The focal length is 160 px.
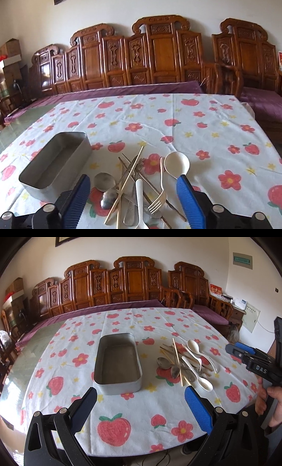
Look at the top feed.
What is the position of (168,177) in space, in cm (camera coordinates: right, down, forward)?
(5.9, 13.1, 30.2)

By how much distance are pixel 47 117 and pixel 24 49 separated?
5.787 feet

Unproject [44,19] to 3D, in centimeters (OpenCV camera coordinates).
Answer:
(-116.6, -127.2, 140.3)

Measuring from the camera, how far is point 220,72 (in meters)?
0.734

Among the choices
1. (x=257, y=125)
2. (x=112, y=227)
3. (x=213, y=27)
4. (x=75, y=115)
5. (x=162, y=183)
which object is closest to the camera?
(x=112, y=227)

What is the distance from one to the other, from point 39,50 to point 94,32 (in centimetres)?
83.4

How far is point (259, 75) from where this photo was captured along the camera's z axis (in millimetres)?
1105

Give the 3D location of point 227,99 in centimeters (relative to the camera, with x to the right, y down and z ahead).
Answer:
(40.5, -8.5, 65.1)

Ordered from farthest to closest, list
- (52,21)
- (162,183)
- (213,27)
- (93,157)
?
1. (52,21)
2. (213,27)
3. (93,157)
4. (162,183)

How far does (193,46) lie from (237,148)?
114.0cm

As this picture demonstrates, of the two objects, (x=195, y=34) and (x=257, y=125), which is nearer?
(x=257, y=125)

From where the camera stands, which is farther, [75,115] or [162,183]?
[75,115]

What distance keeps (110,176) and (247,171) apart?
314mm

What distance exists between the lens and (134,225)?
210mm

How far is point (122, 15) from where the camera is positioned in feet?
4.262

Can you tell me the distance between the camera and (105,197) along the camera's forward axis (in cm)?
25.4

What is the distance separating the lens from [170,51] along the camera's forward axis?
1.289m

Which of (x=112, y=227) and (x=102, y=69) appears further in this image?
(x=102, y=69)

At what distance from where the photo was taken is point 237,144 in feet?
1.197

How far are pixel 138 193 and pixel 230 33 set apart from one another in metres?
1.485

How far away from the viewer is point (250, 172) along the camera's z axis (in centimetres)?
27.1

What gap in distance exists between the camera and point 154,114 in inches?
22.69

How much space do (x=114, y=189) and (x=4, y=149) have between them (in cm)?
60.9
